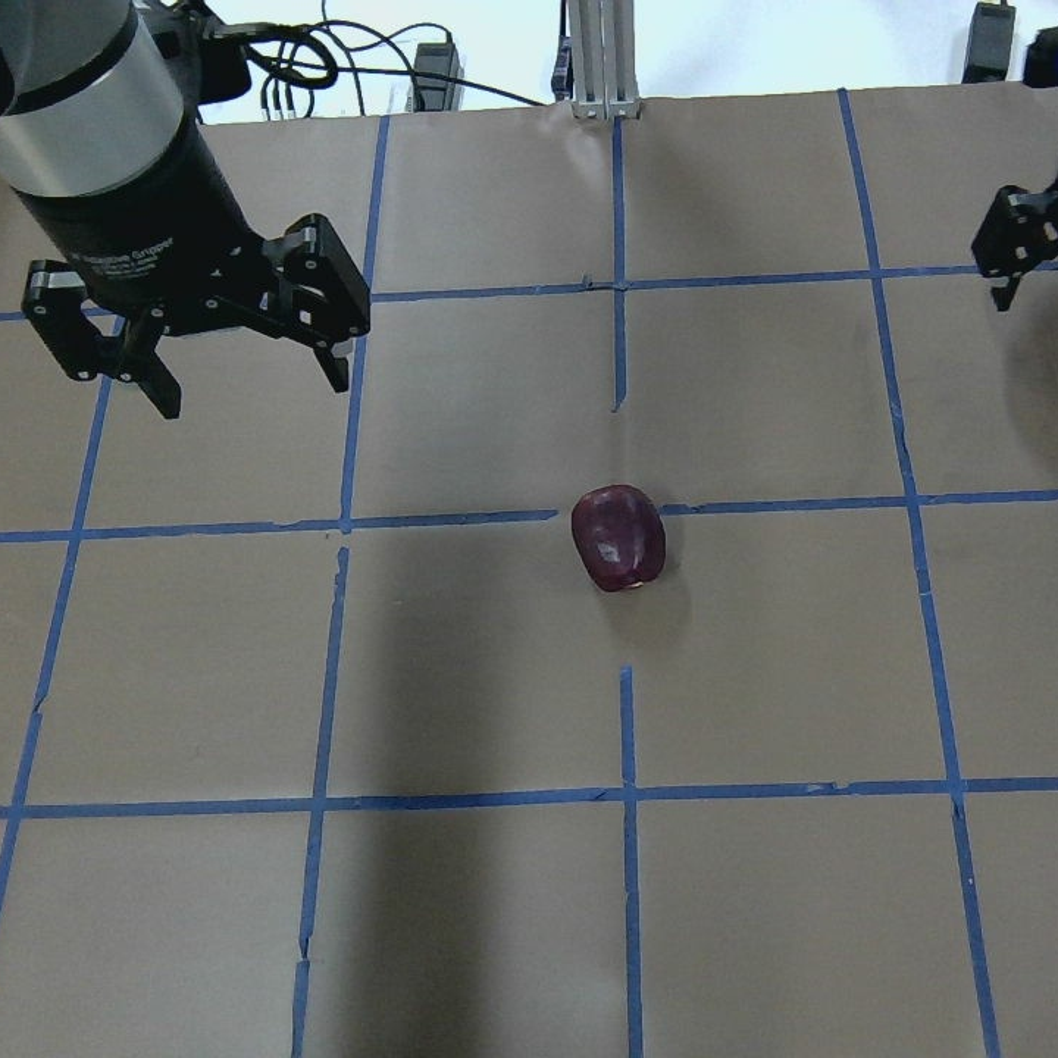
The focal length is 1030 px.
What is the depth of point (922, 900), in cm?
74.3
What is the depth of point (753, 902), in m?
0.747
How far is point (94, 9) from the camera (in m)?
0.345
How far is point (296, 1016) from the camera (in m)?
0.735
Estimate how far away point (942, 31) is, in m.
1.211
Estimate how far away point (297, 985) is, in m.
0.743
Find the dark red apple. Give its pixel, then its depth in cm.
(617, 531), 80.2 cm
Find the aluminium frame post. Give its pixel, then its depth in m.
(604, 58), 0.995 m
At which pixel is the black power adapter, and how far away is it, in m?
(988, 56), 1.153 m
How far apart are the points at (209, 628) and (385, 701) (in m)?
0.168
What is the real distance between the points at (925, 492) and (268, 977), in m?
0.642
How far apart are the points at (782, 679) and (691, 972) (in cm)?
22.8
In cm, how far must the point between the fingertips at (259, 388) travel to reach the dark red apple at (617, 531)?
32.7
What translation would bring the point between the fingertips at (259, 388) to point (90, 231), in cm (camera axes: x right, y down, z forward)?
-1.4, -4.0, -15.4
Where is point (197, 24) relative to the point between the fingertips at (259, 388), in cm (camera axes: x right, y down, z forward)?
0.7, -14.5, -10.3
